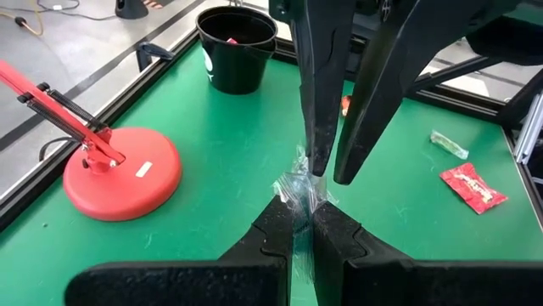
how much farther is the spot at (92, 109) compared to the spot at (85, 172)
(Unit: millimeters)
1220 mm.
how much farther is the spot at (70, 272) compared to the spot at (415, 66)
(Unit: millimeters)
214 mm.
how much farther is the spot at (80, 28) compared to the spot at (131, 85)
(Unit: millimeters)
1581 mm.
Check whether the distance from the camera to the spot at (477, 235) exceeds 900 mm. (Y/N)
N.
